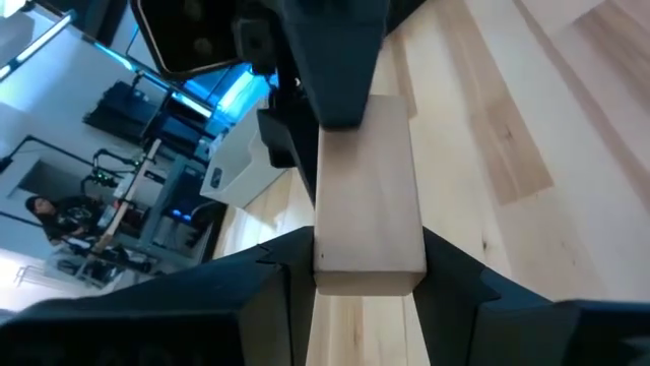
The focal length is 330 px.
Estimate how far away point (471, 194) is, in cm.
26.8
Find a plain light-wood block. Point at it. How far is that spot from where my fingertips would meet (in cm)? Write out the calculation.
Where the fingertips would meet: at (359, 244), depth ≈ 11.0 cm
Plain light-wood block: at (369, 249), depth ≈ 8.6 cm
Ahead = object depth − fingertip depth = 8.6 − 11.0 = -2.4 cm
Right of the fingertips ≈ 0.0 cm
Down from the fingertips ≈ -0.3 cm
Distance = √(ahead² + right² + down²) = √((-2.4)² + 0.0² + (-0.3)²) = 2.4 cm
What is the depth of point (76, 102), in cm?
394.5
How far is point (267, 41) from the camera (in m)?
0.163
